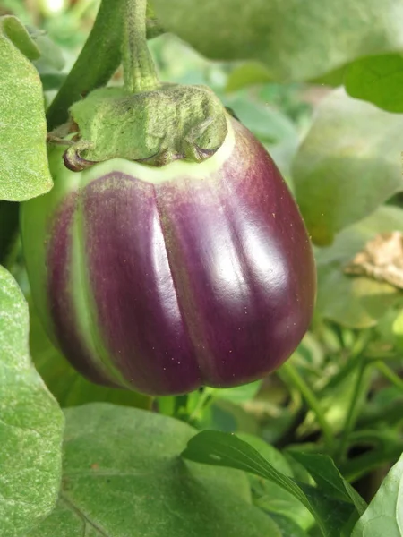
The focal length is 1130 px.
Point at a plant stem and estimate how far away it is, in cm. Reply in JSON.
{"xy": [352, 411], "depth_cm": 62.2}
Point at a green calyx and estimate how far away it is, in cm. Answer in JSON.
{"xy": [147, 125], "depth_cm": 38.8}
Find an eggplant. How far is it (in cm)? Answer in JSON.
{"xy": [171, 268], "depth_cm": 38.4}
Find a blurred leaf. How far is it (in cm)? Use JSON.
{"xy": [262, 468], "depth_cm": 41.4}
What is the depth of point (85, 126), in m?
0.398
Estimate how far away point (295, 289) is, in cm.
40.0
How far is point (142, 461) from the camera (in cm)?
47.0
